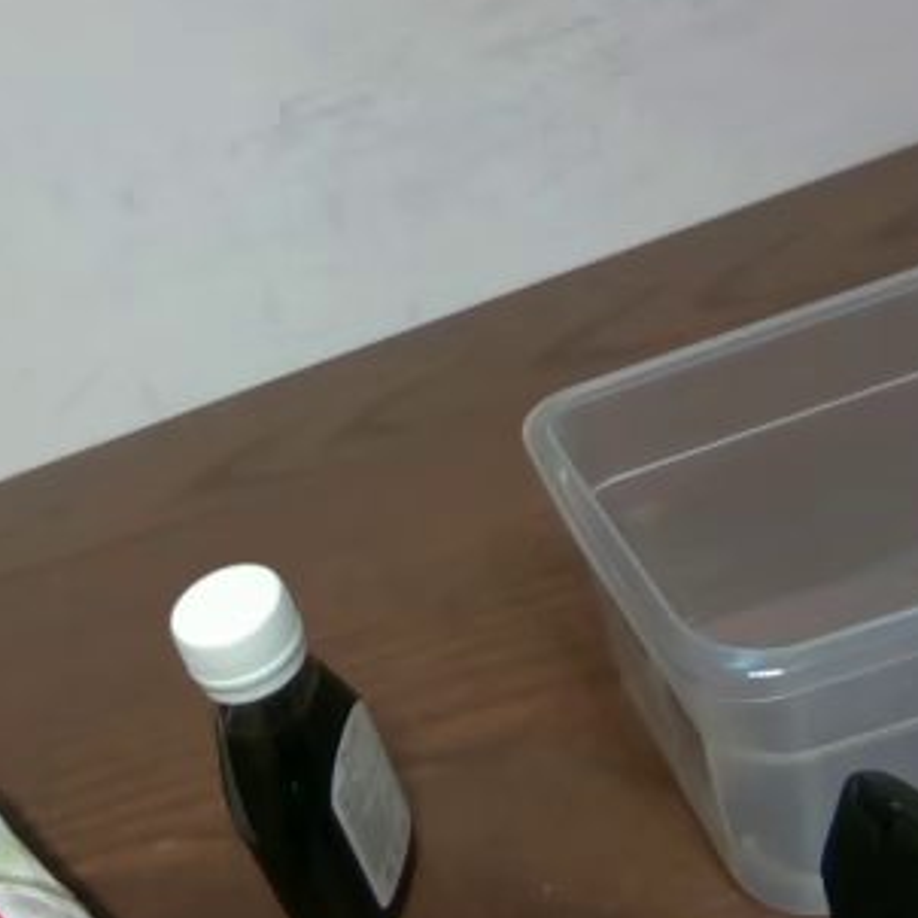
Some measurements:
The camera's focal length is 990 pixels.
If you swept your gaze across the photo from one side edge to the other, which edge, right or left, should you start from to reach the white cap at pixel (238, 618) as early as possible? left
Suppose you stand behind the camera facing the same way. Which shoulder, left or right, is the white cap at pixel (238, 618) farther from? right
